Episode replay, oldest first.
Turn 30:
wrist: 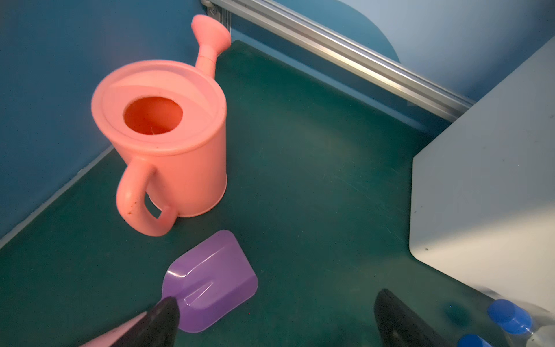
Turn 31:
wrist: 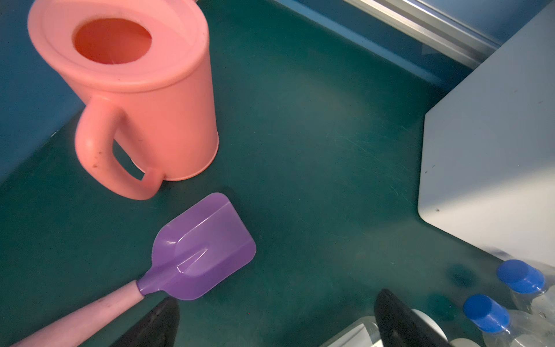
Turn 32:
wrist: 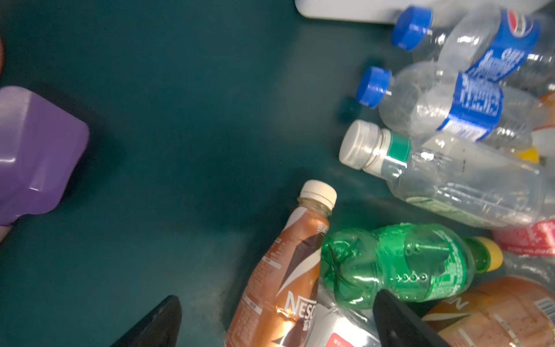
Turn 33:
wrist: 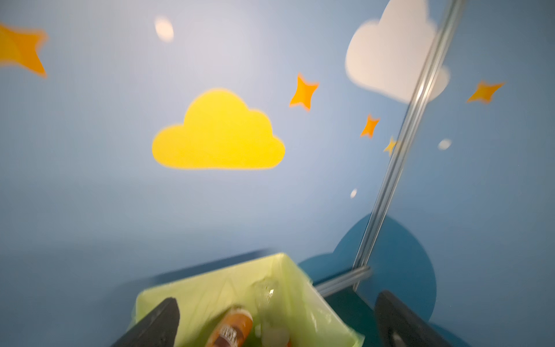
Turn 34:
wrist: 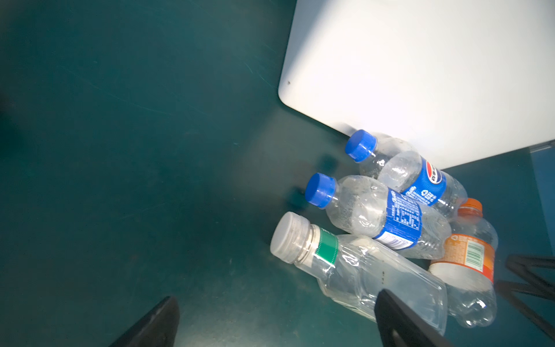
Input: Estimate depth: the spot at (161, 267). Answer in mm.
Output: Somewhere near 150 millimeters.
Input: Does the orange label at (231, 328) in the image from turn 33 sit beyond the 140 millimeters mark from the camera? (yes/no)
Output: yes
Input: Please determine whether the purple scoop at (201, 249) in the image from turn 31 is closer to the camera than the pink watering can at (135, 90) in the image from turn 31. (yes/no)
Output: no
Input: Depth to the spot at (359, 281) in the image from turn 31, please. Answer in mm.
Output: Close to 212 millimeters.
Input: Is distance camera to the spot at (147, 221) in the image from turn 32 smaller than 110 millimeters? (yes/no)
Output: no
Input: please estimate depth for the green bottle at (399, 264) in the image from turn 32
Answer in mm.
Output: The green bottle at (399, 264) in the image from turn 32 sits about 156 millimeters away.
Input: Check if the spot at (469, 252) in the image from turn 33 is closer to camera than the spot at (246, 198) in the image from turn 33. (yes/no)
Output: no
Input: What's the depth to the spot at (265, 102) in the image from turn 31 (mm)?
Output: Close to 268 millimeters.
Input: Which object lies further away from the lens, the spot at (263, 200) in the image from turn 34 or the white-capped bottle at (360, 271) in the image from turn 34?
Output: The spot at (263, 200) in the image from turn 34, I'd say.
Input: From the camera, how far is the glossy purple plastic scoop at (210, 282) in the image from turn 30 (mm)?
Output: I'd say 193 millimeters.
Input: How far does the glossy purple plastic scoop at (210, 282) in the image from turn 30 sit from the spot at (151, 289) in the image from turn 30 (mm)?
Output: Just about 59 millimeters.
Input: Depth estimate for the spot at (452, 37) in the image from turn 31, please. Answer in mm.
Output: Depth: 269 millimeters.
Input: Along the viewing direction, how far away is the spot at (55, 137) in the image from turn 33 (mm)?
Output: Roughly 237 millimeters from the viewpoint.
